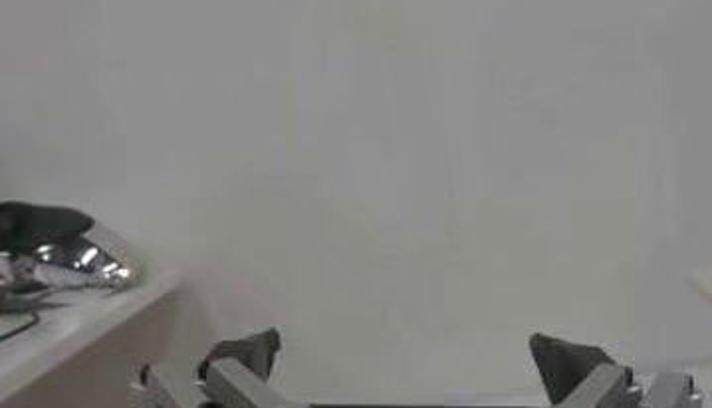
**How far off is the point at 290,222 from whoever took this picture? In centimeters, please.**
Its depth is about 73.3 cm.

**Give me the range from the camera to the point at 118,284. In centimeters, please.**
About 68.3 cm from the camera.

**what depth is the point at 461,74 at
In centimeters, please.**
The depth is 68.4 cm.

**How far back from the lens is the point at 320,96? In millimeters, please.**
Maybe 708 mm.

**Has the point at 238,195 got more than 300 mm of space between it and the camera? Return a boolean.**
True

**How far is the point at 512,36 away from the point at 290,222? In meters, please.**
Approximately 0.313 m.

